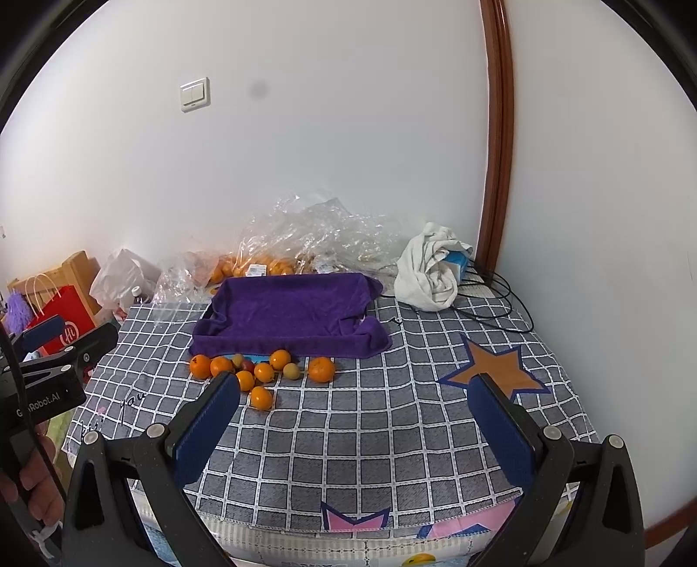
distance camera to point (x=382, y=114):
22 inches
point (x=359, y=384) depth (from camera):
16 inches
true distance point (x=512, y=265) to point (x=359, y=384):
21 inches
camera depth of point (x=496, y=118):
20 inches
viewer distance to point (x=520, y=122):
18 inches
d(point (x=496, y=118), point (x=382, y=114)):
12 inches
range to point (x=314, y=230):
27 inches
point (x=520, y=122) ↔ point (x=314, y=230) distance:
24 inches
